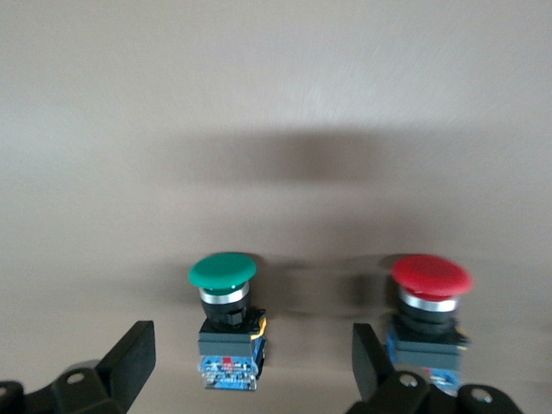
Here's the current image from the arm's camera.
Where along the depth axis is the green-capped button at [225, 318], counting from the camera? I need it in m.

0.195

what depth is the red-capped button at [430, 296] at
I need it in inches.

6.9

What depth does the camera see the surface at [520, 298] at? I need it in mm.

194

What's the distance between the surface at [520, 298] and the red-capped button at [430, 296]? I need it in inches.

2.6

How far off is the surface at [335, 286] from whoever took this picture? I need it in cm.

21.0

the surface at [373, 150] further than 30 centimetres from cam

No.

